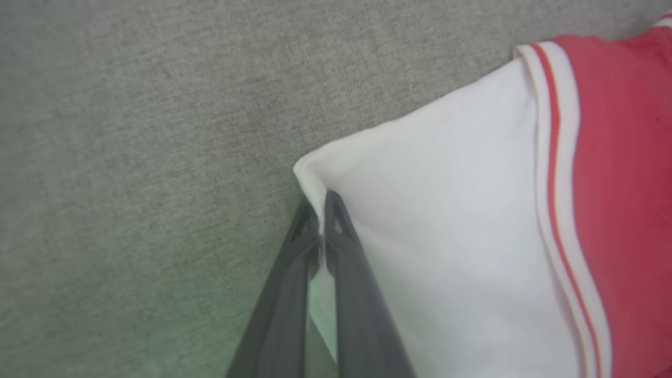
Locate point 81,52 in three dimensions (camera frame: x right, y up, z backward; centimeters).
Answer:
(-9.4, 4.8, -9.1)

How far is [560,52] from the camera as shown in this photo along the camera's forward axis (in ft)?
0.354

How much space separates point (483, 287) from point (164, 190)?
0.129m

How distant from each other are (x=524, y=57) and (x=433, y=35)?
0.042 meters

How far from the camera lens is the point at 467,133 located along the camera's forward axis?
0.359 feet

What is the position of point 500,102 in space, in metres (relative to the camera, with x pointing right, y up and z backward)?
(0.072, 0.034, -0.110)

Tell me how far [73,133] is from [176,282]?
6.6 cm

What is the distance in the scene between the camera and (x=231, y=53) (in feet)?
0.314

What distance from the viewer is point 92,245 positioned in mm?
90

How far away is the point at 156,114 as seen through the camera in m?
0.093

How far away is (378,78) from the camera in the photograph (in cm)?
10.1

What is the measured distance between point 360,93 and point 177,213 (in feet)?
0.266

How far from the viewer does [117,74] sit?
0.301 feet

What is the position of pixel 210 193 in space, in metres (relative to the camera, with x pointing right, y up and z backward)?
(-0.045, -0.005, -0.094)

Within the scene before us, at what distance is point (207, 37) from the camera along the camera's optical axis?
3.75 inches

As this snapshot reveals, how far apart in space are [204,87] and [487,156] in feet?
0.387

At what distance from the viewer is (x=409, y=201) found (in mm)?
104

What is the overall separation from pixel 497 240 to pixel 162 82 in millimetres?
146
